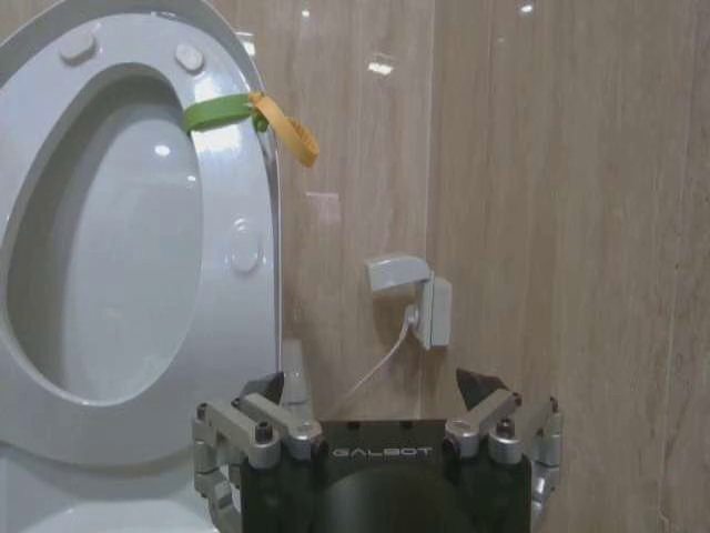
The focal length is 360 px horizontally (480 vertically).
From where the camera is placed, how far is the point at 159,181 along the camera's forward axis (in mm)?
458

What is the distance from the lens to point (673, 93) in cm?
26.4

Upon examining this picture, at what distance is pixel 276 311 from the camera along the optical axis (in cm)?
39.0

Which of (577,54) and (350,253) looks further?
(350,253)

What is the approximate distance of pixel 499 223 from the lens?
49.6cm

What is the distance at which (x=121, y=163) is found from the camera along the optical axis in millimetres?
455

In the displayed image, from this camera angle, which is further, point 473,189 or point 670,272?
point 473,189

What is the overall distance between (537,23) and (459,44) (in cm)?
24.5

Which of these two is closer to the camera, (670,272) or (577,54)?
(670,272)

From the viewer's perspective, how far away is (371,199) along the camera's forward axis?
2.589 ft

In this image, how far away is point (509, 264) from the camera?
1.536ft

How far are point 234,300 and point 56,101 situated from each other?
287mm

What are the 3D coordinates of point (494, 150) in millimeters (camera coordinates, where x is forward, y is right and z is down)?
(517, 194, -132)

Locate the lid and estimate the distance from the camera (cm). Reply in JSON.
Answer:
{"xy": [112, 255], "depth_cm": 44.1}

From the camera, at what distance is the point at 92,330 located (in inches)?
16.65

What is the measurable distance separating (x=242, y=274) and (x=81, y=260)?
0.725 feet

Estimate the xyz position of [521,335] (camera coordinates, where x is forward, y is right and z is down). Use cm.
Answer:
(43.6, 19.7, 5.8)

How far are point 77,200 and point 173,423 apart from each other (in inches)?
9.89
